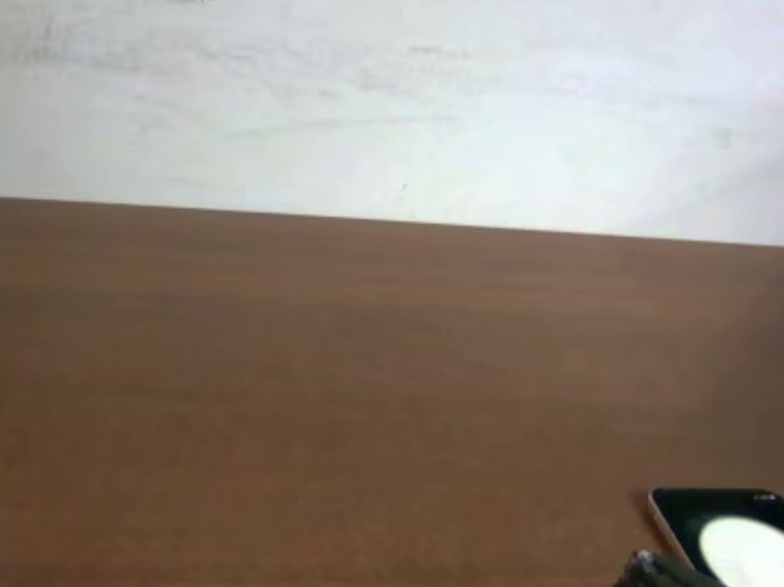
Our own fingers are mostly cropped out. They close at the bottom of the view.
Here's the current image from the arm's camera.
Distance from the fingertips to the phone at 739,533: 0.323 metres.
